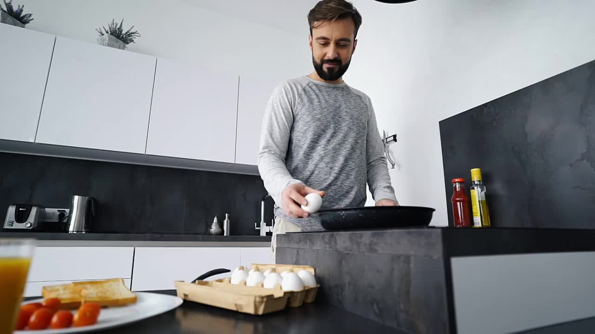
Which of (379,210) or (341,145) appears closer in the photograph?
(379,210)

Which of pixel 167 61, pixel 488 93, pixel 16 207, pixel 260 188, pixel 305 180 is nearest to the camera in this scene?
pixel 305 180

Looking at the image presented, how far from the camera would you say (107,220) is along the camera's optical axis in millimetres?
2240

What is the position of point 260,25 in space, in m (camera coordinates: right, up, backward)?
(-0.35, 1.32, -2.98)

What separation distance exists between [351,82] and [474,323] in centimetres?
263

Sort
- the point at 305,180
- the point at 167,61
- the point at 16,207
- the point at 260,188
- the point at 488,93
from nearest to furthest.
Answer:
1. the point at 305,180
2. the point at 488,93
3. the point at 16,207
4. the point at 167,61
5. the point at 260,188

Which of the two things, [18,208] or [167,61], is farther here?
[167,61]

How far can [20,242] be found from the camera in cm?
32

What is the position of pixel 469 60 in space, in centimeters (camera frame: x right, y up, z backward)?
(87, 54, -162)

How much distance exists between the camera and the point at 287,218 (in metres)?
1.17

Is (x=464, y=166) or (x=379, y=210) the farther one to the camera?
(x=464, y=166)

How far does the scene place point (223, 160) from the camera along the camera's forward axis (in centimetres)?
231

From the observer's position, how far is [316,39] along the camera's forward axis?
1256mm

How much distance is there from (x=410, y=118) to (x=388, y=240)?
167 cm

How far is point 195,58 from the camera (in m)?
2.67

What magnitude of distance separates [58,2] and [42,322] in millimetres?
2762

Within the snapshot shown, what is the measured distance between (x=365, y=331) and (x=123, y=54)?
2.31m

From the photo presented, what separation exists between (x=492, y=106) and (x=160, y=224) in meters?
2.23

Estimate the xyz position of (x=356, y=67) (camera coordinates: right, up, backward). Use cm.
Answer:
(52, 87, -280)

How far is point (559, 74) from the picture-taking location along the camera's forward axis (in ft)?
3.94

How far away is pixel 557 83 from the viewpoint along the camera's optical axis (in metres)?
1.20

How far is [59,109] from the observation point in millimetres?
1946

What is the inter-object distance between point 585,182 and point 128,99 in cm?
237
